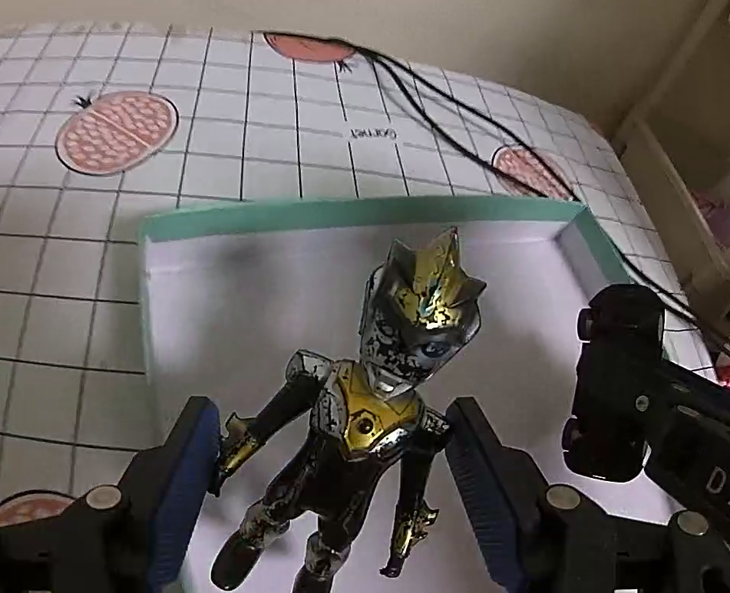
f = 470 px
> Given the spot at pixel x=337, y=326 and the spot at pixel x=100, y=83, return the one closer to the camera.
The spot at pixel x=337, y=326 is in front.
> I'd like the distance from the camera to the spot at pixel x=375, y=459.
Around 3.9in.
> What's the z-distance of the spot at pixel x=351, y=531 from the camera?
I'd estimate 4.0in.
